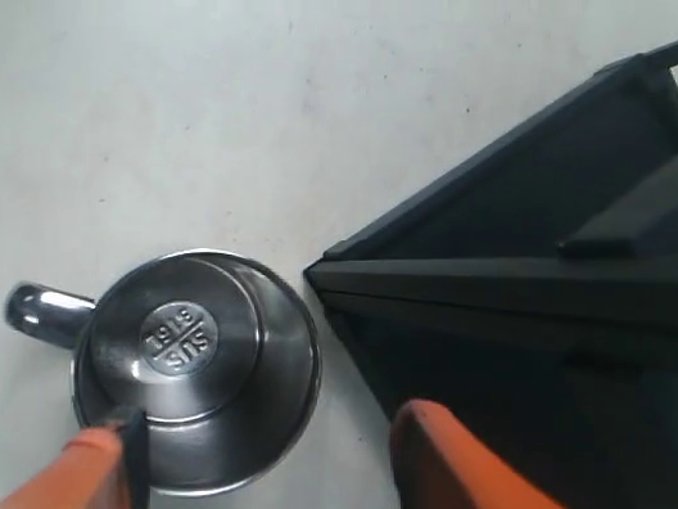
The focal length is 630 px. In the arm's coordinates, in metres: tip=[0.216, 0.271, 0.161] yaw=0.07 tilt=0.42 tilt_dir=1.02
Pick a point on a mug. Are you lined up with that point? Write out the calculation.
Mug: pixel (197, 366)
Going straight down, the gripper lands at: (182, 344)
Gap right in the image: about 0.007 m
Gap up in the image: about -0.010 m
Image right, in the arm's axes = (cos(yaw), sin(yaw)) = (cos(0.07), sin(0.07)) = (0.998, 0.070)
Image up, in the arm's axes = (-sin(yaw), cos(yaw)) = (-0.070, 0.998)
Move = gap right * image right + gap up * image up = 0.007 * (0.998, 0.070) + (-0.010) * (-0.070, 0.998) = (0.008, -0.009) m
New position = tip + move = (0.216, 0.271) + (0.008, -0.009) = (0.224, 0.262) m
Length of the move = sqrt(0.008^2 + (-0.009)^2) = 0.012 m
Lined up (within 0.02 m)? 0.012 < 0.02, so yes
